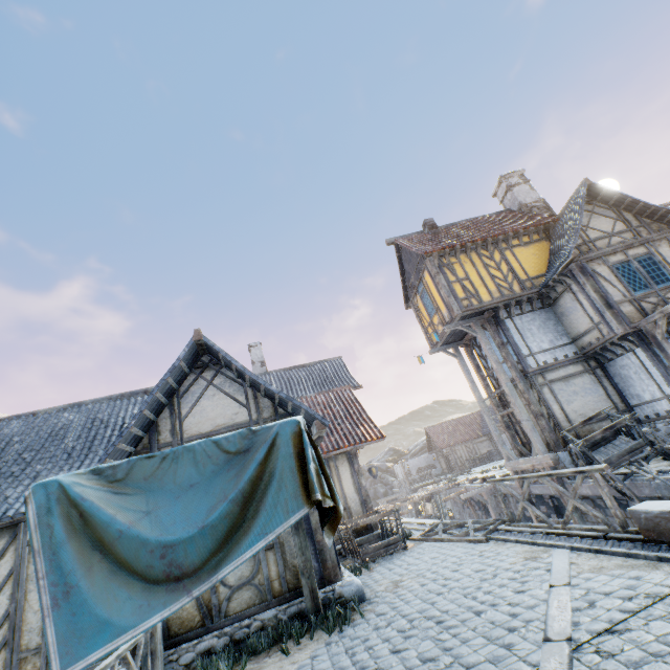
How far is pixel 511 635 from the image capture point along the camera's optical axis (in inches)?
152

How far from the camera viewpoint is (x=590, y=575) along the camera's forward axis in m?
4.67

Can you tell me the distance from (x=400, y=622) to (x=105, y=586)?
13.7 ft

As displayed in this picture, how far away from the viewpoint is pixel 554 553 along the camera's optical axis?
5.84 meters

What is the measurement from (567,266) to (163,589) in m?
14.9

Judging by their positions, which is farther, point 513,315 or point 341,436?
point 513,315

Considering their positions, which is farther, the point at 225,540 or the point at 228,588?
the point at 228,588

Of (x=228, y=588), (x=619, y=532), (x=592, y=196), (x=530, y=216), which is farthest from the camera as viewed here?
(x=530, y=216)

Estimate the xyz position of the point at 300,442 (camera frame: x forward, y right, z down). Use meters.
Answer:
(4.46, -0.45, 1.43)

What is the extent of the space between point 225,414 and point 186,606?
3723 mm

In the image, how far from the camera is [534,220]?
1582 centimetres

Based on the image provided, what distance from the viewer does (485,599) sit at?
4.98 meters

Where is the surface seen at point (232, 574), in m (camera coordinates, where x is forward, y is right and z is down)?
(6.63, -2.02, 4.73)

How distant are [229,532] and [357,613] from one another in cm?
382

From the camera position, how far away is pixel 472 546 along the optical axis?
782 centimetres

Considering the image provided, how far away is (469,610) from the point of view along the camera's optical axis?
479 centimetres

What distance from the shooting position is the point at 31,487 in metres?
3.78

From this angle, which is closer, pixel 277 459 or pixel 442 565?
pixel 277 459

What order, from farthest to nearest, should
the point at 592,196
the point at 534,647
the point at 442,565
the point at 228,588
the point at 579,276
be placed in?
the point at 592,196 > the point at 579,276 > the point at 442,565 > the point at 228,588 > the point at 534,647

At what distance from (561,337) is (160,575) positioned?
15.5 m

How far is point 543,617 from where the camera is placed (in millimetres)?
4027

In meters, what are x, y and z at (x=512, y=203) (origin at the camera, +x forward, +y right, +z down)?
(18.50, 9.80, -7.26)

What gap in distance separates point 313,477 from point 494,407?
14052 mm
